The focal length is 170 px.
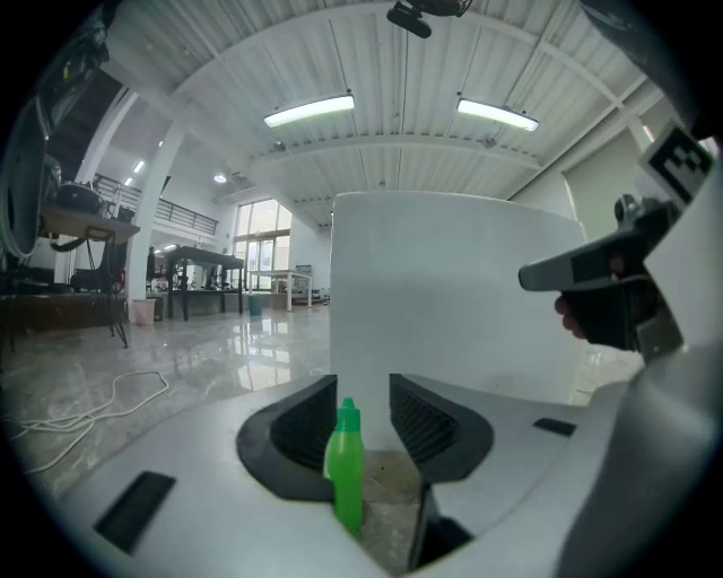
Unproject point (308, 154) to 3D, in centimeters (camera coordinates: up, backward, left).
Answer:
(239.6, -242.8, 98.3)

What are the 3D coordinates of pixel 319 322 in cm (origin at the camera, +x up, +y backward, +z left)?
(-38.5, -208.0, 57.9)

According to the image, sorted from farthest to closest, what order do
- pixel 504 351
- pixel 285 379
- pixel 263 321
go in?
pixel 263 321, pixel 285 379, pixel 504 351

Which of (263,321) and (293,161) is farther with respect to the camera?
(293,161)

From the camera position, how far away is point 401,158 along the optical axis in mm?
2800

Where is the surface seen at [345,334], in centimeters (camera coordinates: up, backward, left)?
(-8.4, -32.4, 3.9)

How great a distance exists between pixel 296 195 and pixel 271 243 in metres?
2.37

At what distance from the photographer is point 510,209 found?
0.28 meters

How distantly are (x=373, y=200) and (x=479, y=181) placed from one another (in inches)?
177.59

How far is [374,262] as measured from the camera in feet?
1.03

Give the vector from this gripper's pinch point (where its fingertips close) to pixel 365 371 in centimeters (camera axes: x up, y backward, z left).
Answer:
(-10.6, -21.1, 0.8)

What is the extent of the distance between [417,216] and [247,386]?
0.79 m

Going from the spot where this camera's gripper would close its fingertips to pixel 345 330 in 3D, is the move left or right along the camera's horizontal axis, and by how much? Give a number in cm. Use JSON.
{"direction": "left", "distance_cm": 4.7}

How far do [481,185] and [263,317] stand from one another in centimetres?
525.3

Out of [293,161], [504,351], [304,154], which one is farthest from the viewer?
[293,161]

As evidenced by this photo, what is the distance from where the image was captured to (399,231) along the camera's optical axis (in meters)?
0.31

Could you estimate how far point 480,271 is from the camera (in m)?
0.29

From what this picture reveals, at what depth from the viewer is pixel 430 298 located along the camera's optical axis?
0.30 meters

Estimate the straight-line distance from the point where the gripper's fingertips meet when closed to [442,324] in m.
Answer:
0.23

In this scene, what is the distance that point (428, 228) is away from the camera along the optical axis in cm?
30.2

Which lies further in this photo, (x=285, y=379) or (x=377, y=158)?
(x=377, y=158)

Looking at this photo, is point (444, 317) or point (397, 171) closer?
point (444, 317)

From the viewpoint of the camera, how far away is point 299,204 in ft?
14.73

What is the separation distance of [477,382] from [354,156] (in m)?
3.76

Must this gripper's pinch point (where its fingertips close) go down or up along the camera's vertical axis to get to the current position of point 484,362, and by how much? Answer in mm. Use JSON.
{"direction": "down", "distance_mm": 91}

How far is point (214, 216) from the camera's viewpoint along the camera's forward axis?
523.3cm

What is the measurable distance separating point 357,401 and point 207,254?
8.404 ft
